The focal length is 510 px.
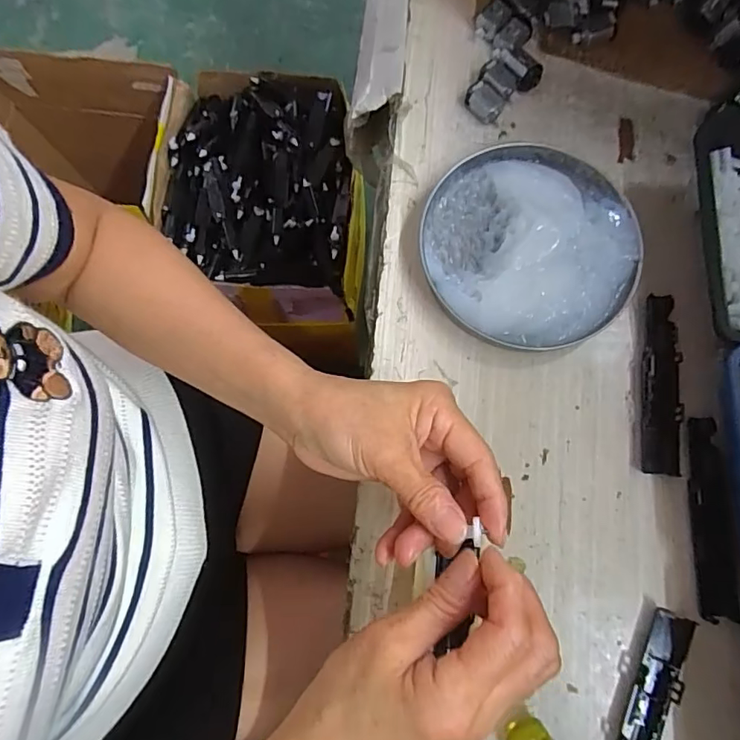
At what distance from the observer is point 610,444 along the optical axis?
32.3cm

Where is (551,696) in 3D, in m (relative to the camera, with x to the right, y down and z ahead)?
(0.107, 0.193, 0.290)

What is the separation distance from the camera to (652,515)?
31.0 centimetres

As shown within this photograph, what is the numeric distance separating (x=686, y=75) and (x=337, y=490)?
430 mm

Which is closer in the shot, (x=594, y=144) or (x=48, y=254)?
(x=48, y=254)

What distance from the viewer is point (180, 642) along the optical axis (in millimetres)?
412

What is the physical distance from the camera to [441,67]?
39.3cm

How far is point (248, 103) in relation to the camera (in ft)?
2.368

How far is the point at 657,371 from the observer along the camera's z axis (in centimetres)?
32.9

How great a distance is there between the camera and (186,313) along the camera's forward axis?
0.294 metres

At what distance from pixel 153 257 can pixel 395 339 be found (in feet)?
0.505

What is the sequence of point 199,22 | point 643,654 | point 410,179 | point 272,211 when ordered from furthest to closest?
point 199,22 → point 272,211 → point 410,179 → point 643,654

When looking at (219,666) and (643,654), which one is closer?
(643,654)

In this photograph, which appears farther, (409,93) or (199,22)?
(199,22)

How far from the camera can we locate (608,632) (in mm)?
296

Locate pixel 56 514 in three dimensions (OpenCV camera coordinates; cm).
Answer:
(-13.4, 6.2, 22.6)

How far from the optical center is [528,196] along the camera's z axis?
1.146 feet

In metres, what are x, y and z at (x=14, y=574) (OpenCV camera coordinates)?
(-0.141, 0.082, 0.209)

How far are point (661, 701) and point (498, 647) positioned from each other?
0.176 meters

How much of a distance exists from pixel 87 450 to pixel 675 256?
1.228ft

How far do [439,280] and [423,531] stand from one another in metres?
0.173

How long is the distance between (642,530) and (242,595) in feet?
1.044

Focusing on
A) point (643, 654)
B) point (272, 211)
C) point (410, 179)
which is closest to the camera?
point (643, 654)
